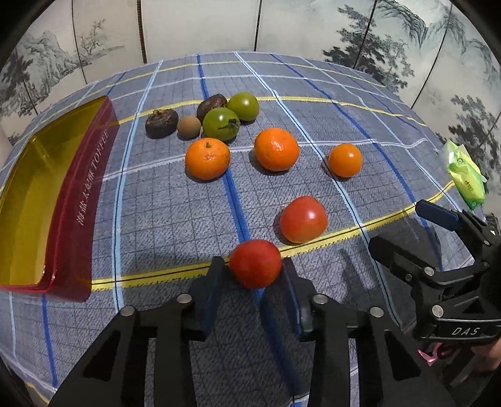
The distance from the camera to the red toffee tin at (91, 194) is 13 cm.
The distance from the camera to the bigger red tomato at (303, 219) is 12 cm.
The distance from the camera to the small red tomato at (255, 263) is 10 cm.
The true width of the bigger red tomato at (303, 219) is 4 cm.
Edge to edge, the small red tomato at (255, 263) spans 3 cm.
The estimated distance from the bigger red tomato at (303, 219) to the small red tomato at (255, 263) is 4 cm.
